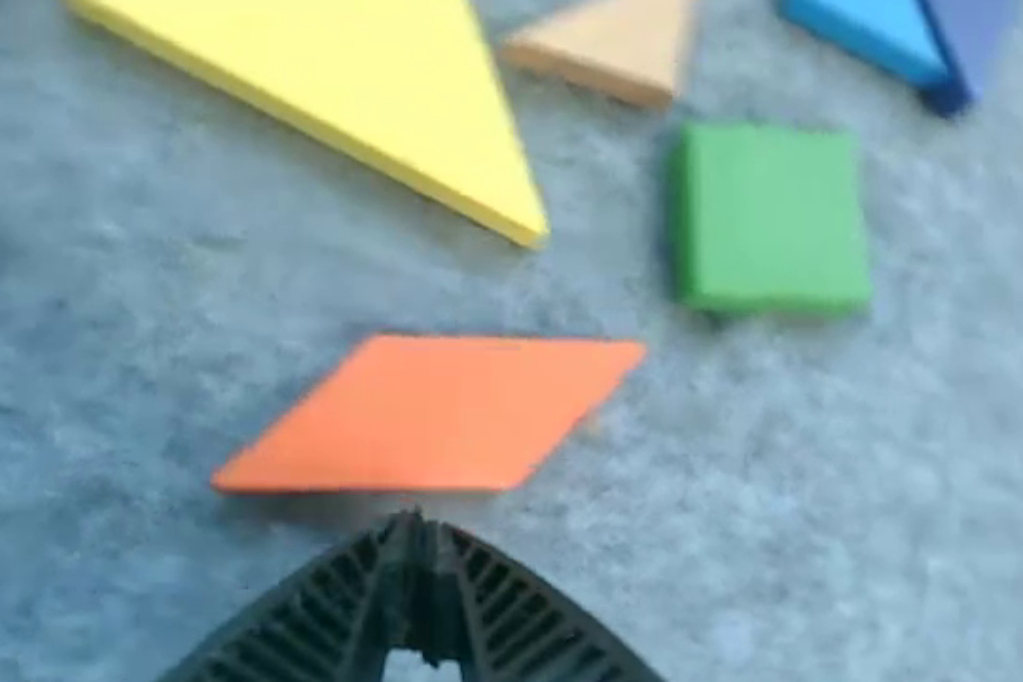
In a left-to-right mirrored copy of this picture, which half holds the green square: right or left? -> Left
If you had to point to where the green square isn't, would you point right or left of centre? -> Left
